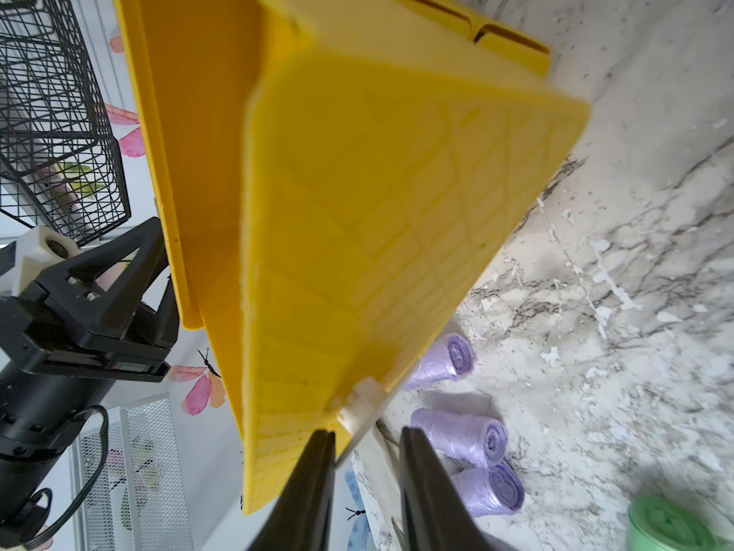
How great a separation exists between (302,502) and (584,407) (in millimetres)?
227

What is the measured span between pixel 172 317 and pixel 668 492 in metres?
0.34

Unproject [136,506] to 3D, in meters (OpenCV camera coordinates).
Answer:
(-0.364, 0.340, 0.480)

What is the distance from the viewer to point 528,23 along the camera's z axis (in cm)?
20.6

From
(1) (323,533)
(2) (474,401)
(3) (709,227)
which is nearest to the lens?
(1) (323,533)

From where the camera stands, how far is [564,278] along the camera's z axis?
0.21 meters

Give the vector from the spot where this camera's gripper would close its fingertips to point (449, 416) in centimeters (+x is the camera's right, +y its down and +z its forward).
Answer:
(8.1, 7.7, 20.6)

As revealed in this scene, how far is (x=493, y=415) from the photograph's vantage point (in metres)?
0.28

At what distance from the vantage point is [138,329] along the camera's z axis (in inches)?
8.75

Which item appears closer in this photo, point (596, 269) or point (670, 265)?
point (670, 265)

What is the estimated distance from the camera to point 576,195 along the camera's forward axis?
200 millimetres

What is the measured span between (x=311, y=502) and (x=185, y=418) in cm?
63.4

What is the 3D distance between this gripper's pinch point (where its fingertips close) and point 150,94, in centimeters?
15.3

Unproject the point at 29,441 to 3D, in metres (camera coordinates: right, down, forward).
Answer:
(-0.198, 0.091, 0.176)

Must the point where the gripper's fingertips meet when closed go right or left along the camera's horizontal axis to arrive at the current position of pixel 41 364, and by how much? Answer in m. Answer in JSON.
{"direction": "left", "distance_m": 0.176}

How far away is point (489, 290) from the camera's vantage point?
10.48 inches

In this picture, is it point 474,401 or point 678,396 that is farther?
point 474,401

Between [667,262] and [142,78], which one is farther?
[667,262]

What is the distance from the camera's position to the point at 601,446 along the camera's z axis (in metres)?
0.21

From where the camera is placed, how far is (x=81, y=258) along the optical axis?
20.6cm

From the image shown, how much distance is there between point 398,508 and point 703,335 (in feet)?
1.35

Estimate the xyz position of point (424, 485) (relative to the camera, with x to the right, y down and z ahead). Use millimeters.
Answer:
(12, 41, 66)

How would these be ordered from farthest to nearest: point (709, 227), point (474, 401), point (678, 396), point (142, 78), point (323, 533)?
point (474, 401) > point (678, 396) > point (709, 227) > point (142, 78) > point (323, 533)

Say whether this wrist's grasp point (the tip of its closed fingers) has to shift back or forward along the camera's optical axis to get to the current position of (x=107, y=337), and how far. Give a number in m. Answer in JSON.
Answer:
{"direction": "forward", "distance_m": 0.094}

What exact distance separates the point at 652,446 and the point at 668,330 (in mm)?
69

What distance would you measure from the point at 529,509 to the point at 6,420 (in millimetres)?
376

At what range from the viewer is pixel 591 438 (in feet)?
0.71
